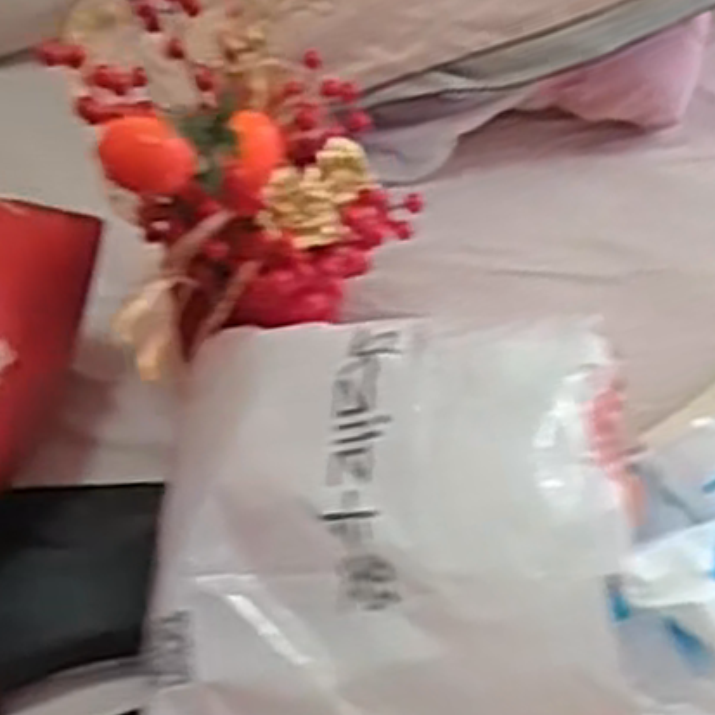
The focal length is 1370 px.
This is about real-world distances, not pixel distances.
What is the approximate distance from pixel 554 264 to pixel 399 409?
36.6cm

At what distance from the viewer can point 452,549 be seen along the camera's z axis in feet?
2.304

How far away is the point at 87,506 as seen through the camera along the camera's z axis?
94.3 cm

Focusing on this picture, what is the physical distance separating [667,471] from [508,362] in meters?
0.142

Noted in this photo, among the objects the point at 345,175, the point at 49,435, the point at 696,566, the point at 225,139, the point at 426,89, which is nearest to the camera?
the point at 696,566

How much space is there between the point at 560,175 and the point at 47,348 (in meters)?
0.470

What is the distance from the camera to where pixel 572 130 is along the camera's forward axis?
3.870 ft

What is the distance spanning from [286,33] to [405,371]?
331mm

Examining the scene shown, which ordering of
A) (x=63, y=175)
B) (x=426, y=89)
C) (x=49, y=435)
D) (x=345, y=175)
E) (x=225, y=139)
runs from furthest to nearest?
(x=63, y=175), (x=426, y=89), (x=49, y=435), (x=345, y=175), (x=225, y=139)

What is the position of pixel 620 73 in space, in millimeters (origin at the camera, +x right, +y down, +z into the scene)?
(218, -235, 1134)

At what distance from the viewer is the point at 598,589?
0.687 m

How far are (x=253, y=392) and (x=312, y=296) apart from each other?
0.307 ft

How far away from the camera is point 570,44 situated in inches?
43.30

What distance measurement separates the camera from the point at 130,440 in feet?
3.269

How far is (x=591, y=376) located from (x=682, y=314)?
0.363 metres

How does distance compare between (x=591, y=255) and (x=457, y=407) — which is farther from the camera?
(x=591, y=255)

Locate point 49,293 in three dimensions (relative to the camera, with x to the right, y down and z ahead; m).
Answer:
(-0.206, -0.043, 0.906)

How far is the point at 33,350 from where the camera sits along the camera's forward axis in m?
0.903

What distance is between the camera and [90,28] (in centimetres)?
92.3

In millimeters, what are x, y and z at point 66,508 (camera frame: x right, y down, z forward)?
(-202, 105, 951)

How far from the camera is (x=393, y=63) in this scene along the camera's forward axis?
3.596ft

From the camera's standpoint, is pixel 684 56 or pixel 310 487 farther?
pixel 684 56
